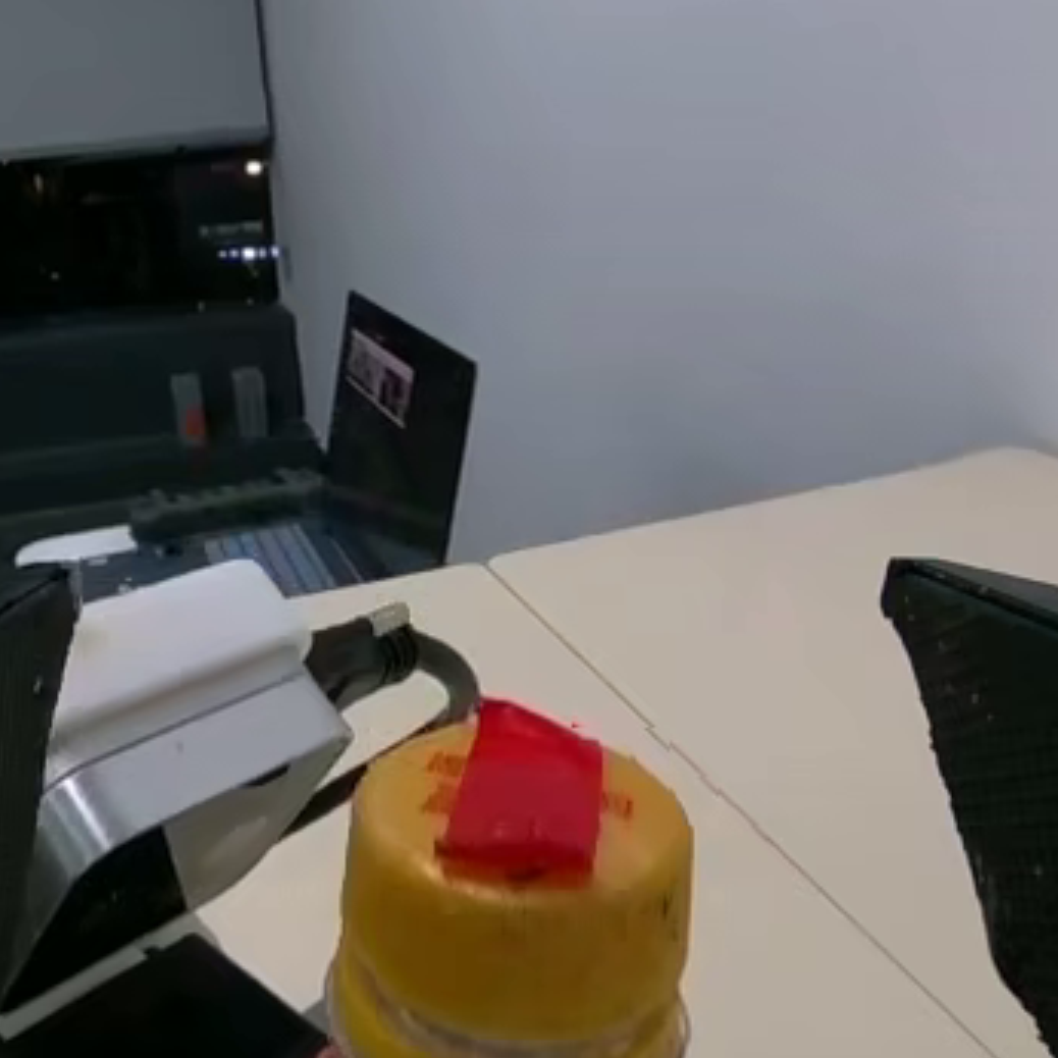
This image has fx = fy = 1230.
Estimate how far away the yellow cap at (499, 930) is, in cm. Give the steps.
Real span ≈ 2.8 cm
Edges: (342, 910), (682, 955)
Apparent span = √((682 − 342)² + (955 − 910)²) = 343 px
Distance = focal length × real span / apparent span = 1230 × 2.8 / 343 = 10.0 cm
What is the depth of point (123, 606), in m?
0.149
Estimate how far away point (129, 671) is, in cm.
13.6
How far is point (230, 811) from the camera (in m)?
0.142
